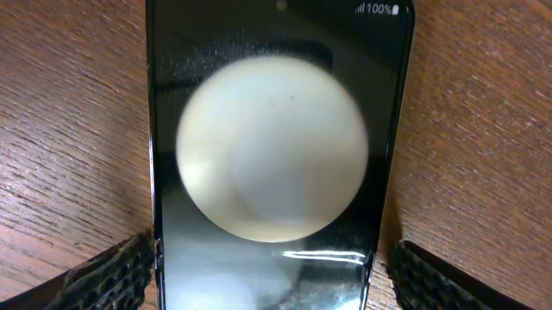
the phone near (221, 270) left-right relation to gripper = left
